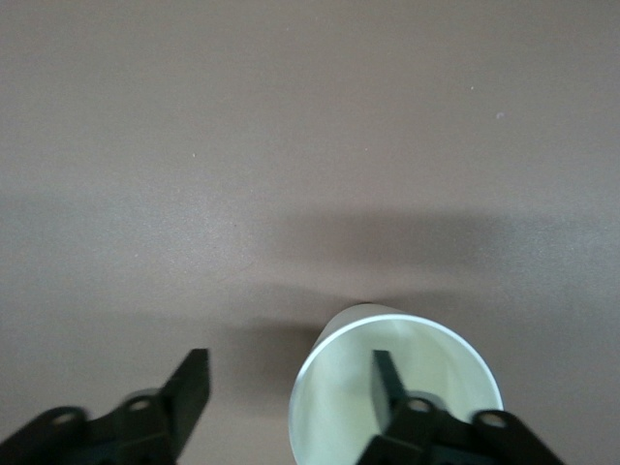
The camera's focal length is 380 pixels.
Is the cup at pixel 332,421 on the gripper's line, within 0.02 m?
no
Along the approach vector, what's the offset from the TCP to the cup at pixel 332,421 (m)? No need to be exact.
0.01 m
